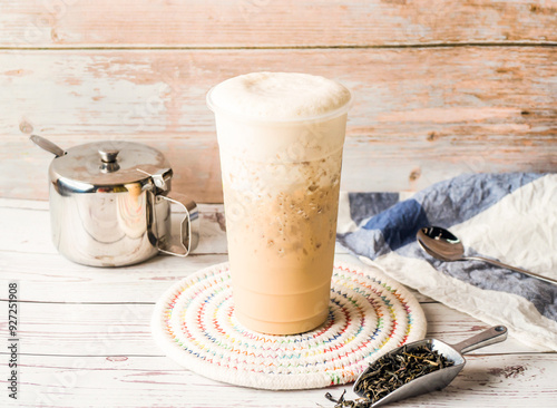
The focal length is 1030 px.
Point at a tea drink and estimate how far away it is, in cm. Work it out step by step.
Position in the image: (281, 193)
Endpoints: (279, 73), (283, 333)
Apparent size = √((283 - 279)² + (333 - 73)²) = 260 px
True size ≈ 17.0 cm
Depth = focal length · true size / apparent size = 1030 · 17.0 / 260 = 67.3 cm
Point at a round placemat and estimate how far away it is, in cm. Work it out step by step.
Position in the image: (285, 357)
Endpoints: (154, 337), (423, 326)
Apparent size = √((423 - 154)² + (337 - 326)²) = 269 px
True size ≈ 18.5 cm
Depth = focal length · true size / apparent size = 1030 · 18.5 / 269 = 70.8 cm
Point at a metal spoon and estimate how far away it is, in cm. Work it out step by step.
Position in the image: (47, 145)
Endpoints: (30, 136), (64, 154)
Apparent size = √((64 - 30)² + (154 - 136)²) = 38 px
True size ≈ 3.0 cm
Depth = focal length · true size / apparent size = 1030 · 3.0 / 38 = 81.3 cm
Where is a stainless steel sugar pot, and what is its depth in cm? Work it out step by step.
Position in the image: (116, 203)
Endpoints: (31, 138), (196, 241)
Apparent size = √((196 - 31)² + (241 - 138)²) = 195 px
True size ≈ 15.0 cm
Depth = focal length · true size / apparent size = 1030 · 15.0 / 195 = 79.2 cm
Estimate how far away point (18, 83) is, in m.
0.89
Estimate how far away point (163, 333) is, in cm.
70.8
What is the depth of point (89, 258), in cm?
80.1
